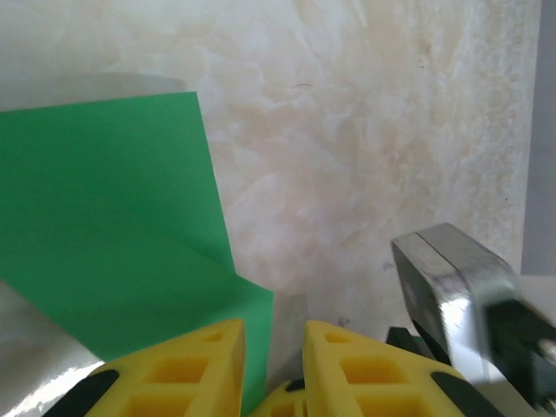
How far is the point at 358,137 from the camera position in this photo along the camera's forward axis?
185mm

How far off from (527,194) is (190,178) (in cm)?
60.2

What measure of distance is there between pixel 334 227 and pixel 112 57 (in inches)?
4.86

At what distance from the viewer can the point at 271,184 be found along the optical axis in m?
0.143

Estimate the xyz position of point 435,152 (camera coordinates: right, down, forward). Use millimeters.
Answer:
(125, -45, 260)

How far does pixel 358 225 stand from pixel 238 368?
0.421 feet

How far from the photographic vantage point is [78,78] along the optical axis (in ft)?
0.293

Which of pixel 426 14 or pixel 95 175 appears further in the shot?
pixel 426 14

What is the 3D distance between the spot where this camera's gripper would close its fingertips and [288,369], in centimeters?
8.0

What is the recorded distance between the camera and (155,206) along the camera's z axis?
0.104m

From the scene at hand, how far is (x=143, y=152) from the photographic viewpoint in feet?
0.329

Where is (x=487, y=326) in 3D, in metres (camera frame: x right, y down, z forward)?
(0.057, 0.030, 0.089)

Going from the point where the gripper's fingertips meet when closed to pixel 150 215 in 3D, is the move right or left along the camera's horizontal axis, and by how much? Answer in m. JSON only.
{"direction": "left", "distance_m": 0.037}

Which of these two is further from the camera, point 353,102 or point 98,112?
point 353,102

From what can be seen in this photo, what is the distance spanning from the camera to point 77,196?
0.291 feet

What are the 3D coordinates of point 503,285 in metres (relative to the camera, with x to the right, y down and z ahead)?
(0.059, 0.019, 0.087)

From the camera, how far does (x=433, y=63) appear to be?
0.244m

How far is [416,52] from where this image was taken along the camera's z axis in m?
0.224

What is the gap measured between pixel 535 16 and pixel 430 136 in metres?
0.378

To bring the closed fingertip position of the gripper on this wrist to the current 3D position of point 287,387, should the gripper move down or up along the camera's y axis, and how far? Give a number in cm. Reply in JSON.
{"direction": "down", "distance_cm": 3.8}

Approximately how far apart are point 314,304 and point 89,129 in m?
0.126

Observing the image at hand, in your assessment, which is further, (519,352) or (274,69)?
(274,69)

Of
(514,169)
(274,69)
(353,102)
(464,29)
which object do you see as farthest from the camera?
(514,169)

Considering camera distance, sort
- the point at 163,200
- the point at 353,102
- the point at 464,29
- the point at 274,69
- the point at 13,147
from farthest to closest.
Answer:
the point at 464,29 → the point at 353,102 → the point at 274,69 → the point at 163,200 → the point at 13,147

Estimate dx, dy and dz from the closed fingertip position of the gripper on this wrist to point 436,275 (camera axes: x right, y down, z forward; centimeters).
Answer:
(4.6, -1.6, 0.3)

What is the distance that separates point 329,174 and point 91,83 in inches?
4.37

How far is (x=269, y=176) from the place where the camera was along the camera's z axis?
0.465 ft
